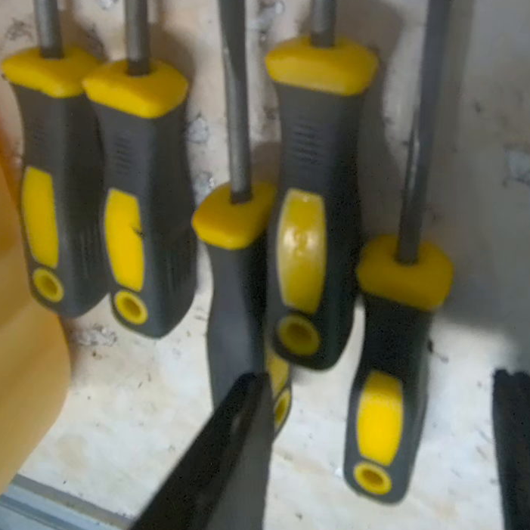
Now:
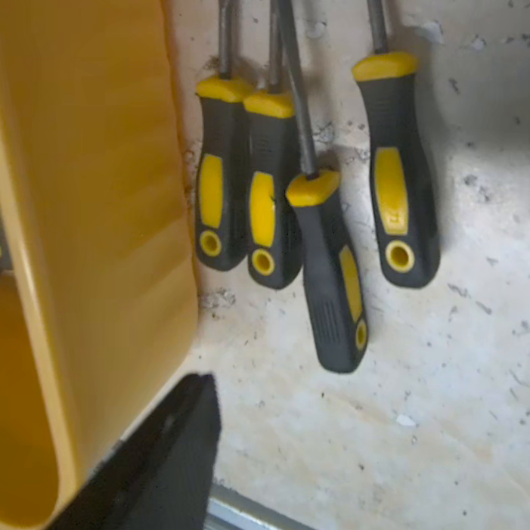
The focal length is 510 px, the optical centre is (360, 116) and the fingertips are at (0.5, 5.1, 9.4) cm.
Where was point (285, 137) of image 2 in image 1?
[155, 144]
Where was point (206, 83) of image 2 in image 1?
[14, 63]
